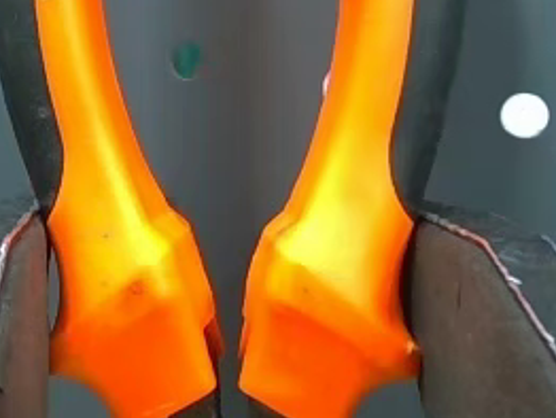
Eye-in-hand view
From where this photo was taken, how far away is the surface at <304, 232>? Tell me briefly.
It's about 8.6 cm away.
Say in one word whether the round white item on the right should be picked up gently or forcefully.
Gently
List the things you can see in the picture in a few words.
Two orange jaws, white disc, small green object
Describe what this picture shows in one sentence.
Two bright orange, mirror-image jaws with dark parts beside them frame a grey surface with a round white item on the right and a small green object near the top.
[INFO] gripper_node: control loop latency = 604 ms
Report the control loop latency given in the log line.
The control loop latency is 604 ms.
